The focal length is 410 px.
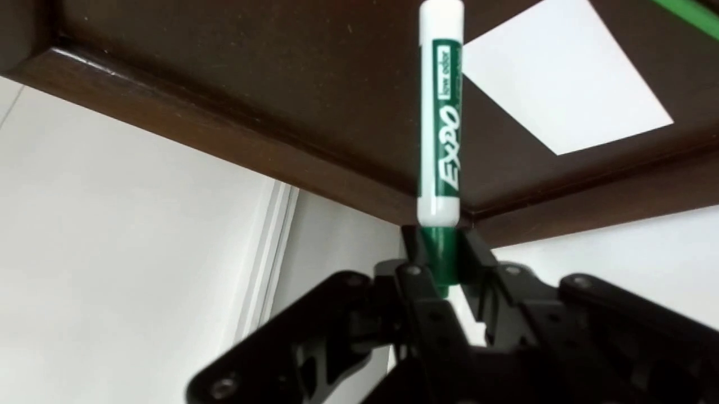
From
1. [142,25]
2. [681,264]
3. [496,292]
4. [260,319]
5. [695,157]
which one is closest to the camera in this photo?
[496,292]

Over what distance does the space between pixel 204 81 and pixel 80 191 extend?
1.149 m

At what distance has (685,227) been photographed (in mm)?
320

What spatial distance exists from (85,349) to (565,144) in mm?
1202

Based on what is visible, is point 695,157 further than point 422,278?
Yes

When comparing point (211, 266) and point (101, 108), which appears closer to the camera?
point (101, 108)

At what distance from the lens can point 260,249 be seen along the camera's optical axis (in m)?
1.405

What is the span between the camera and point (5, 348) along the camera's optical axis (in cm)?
94.8

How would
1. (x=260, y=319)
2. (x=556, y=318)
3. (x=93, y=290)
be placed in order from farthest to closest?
(x=260, y=319) → (x=93, y=290) → (x=556, y=318)

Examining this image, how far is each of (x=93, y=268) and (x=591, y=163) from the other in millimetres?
1237

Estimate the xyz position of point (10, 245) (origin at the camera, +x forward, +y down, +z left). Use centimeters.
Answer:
(103.2, 10.4, 88.0)

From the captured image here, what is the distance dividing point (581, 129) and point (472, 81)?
0.278 ft

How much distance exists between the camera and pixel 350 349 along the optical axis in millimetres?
122

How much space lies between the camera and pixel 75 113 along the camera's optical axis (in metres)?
1.280

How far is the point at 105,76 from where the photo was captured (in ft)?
0.923

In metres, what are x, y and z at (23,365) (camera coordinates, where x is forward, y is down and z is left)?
(0.957, 0.375, 0.786)

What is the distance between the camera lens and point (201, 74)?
0.927 feet

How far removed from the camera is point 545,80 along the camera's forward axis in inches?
9.24

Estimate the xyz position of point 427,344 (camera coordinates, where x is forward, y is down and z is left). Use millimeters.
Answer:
(88, 30, -14)

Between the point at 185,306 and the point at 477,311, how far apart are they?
4.088ft

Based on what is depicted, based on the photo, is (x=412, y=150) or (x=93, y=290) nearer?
(x=412, y=150)

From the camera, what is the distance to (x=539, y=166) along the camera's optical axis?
0.322 meters

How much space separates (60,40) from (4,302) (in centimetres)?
102.5
